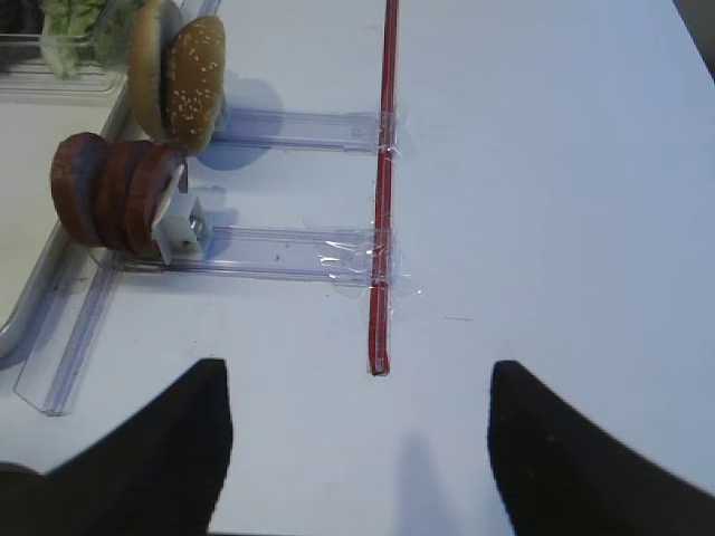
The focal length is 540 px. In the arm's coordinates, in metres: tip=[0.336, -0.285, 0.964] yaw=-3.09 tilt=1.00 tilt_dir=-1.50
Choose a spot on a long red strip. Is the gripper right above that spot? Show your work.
Long red strip: at (385, 168)
Spot straight below the gripper: (365, 530)
Gap right in the picture ≈ 0.016 m
Gap up in the picture ≈ 0.233 m
Picture right, in the arm's axes = (cos(yaw), sin(yaw)) = (cos(-3.09), sin(-3.09)) = (-0.999, -0.052)
Picture up, in the arm's axes = (-sin(yaw), cos(yaw)) = (0.052, -0.999)
Move = gap right × picture right + gap up × picture up = 0.016 × (-0.999, -0.052) + 0.233 × (0.052, -0.999) = (-0.004, -0.234) m
Goal = tip + move = (0.336, -0.285) + (-0.004, -0.234) = (0.332, -0.519) m
Length of the move = √((-0.004)² + (-0.234)²) = 0.234 m
Lined up (within 0.02 m)? 0.234 ≥ 0.02, so no
